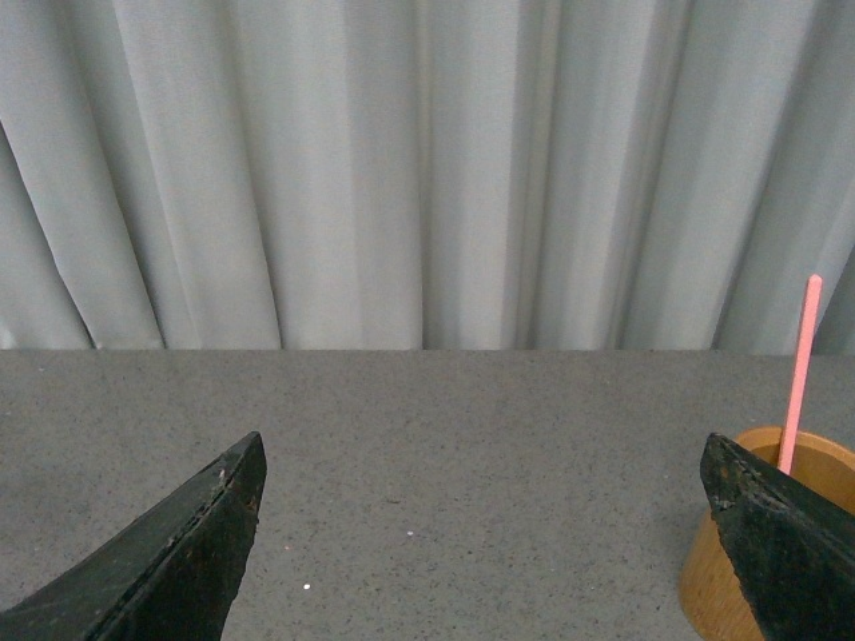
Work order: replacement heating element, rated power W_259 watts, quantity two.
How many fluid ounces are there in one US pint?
There are 16 US fluid ounces in one US pint.
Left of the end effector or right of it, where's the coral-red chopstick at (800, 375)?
Right.
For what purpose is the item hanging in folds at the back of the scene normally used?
It is a curtain, which is normally used to cover a window or to screen off an area.
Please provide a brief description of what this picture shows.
Two dark gripper fingers extend over a speckled grey surface, with an orange-brown round container holding a slender pink stick at the right and a pale grey curtain behind.
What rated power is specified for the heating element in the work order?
W_259 watts
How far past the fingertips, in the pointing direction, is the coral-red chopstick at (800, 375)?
Approx. 18.0 cm.
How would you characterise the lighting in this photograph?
The lighting is soft and fairly even, without harsh shadows on the open surface.
